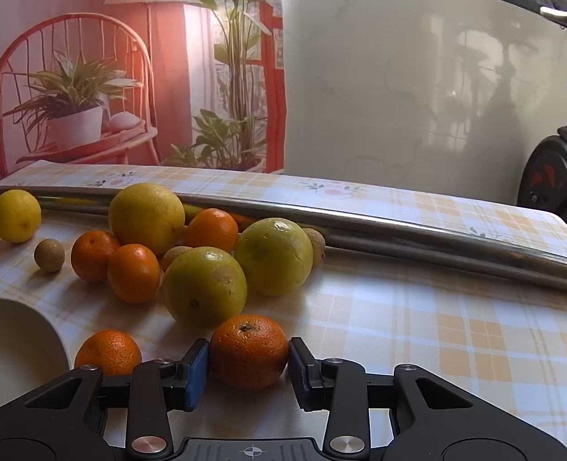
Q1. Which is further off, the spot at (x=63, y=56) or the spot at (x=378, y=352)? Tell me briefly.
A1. The spot at (x=63, y=56), it's more distant.

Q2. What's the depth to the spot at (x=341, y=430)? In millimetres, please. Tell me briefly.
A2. Close to 61 mm.

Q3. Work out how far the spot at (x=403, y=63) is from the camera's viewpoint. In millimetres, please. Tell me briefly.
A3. 1085 mm from the camera.

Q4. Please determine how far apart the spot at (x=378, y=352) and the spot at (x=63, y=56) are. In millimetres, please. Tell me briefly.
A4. approx 812 mm

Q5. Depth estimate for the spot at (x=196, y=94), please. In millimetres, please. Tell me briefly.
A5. That's 875 mm.

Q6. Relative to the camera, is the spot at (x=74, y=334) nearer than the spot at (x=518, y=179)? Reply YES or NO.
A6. YES

